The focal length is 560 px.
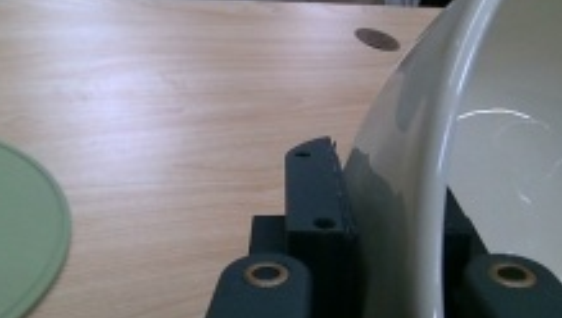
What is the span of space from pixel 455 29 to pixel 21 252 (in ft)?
0.790

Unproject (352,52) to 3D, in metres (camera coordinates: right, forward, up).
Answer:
(0.070, 0.536, 0.103)

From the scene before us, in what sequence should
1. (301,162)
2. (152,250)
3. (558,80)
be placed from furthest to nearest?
(152,250) > (558,80) > (301,162)

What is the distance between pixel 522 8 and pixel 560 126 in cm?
4.5

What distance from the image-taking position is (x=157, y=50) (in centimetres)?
44.9

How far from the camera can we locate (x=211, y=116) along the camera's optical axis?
0.393 m

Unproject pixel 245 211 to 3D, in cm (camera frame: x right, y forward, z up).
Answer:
(-2.0, 32.5, -3.0)

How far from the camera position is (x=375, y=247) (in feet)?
0.273

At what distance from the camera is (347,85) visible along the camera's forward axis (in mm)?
479

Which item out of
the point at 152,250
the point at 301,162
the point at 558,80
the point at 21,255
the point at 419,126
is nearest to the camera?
the point at 419,126

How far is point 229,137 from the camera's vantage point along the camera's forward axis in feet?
1.246

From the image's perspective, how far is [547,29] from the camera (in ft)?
0.478

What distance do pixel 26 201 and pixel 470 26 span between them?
26.5 cm

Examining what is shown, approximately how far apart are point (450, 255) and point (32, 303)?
0.705ft

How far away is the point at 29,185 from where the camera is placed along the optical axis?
0.974 feet

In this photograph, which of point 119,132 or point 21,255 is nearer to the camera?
point 21,255

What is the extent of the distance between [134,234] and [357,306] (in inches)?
8.79

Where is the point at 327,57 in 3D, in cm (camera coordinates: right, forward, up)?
(4.3, 51.1, 9.3)

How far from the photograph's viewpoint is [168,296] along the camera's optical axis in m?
0.266

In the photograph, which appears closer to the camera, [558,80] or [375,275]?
[375,275]

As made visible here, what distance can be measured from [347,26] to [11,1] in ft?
1.030

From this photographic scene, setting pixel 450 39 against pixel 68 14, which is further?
pixel 68 14

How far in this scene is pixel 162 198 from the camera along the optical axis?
317mm
